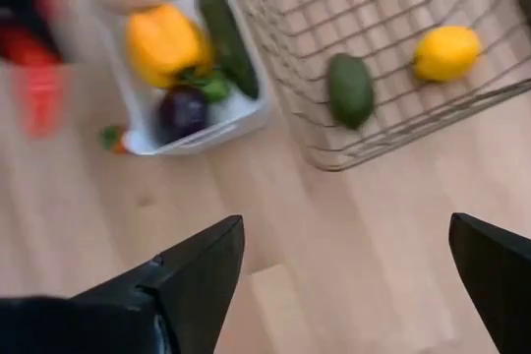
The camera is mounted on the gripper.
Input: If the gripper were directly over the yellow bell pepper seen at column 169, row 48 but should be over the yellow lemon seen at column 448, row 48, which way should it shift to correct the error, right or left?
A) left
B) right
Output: B
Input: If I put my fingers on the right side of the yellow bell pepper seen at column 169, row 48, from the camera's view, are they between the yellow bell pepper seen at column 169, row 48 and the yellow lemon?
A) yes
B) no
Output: A
